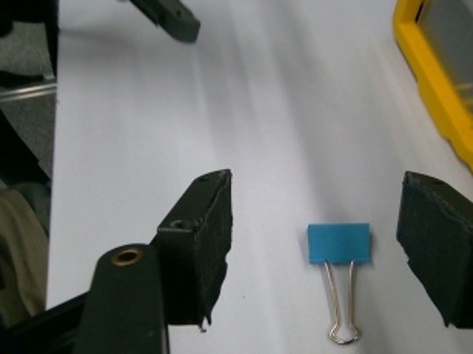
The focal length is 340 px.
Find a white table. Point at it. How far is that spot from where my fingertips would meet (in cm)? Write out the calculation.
Where the fingertips would meet: pixel (310, 188), depth ≈ 11.2 cm
White table: pixel (265, 123), depth ≈ 29.0 cm
Ahead = object depth - fingertip depth = 29.0 - 11.2 = 17.8 cm
Right of the fingertips ≈ -2.4 cm
Down from the fingertips ≈ -4.6 cm
Straight-line distance = √(ahead² + right² + down²) = √(17.8² + (-2.4)² + (-4.6)²) = 18.5 cm
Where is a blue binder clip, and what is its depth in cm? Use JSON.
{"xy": [338, 242], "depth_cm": 22.5}
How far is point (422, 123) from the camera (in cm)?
28.7
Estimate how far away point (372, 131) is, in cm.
28.5
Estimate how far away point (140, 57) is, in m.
0.325
